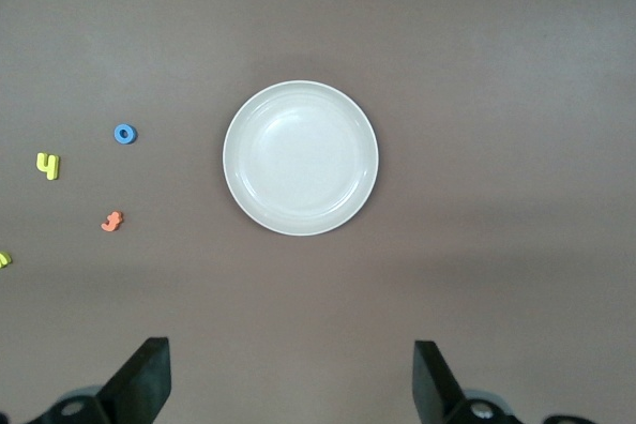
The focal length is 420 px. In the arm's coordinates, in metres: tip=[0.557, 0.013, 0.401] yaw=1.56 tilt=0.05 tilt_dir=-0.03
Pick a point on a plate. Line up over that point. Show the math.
Plate: pixel (300, 151)
Going straight down, the gripper lands at: (312, 195)
Gap right in the image ≈ -0.015 m
Gap up in the image ≈ 0.059 m
Image right, in the arm's axes = (cos(yaw), sin(yaw)) = (cos(1.56), sin(1.56)) = (0.011, 1.000)
Image up, in the arm's axes = (-sin(yaw), cos(yaw)) = (-1.000, 0.011)
Move = gap right × image right + gap up × image up = -0.015 × (0.011, 1.000) + 0.059 × (-1.000, 0.011) = (-0.059, -0.014) m
New position = tip + move = (0.557, 0.013) + (-0.059, -0.014) = (0.498, -0.001) m
Length of the move = √((-0.059)² + (-0.014)²) = 0.061 m
Lined up before moving (within 0.02 m)? 0.061 ≥ 0.02, so no
